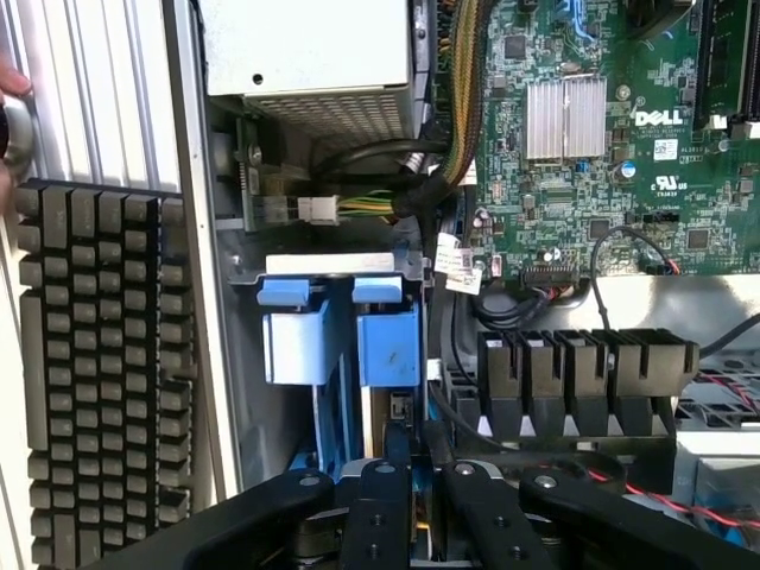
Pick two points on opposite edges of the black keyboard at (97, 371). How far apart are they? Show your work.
True span ≈ 12.0 cm
Edges: (26, 375), (193, 367)
Span in the image = √((193 - 26)² + (375 - 367)²) = 167 px
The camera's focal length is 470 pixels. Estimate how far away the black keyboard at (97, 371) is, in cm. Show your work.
Depth = focal length · true span / span in the image = 470 · 12.0 / 167 = 33.8 cm
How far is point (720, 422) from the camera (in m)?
0.23
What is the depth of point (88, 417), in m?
0.33
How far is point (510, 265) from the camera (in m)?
0.29
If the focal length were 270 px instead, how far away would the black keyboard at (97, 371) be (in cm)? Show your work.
Depth = focal length · true span / span in the image = 270 · 12.0 / 167 = 19.4 cm
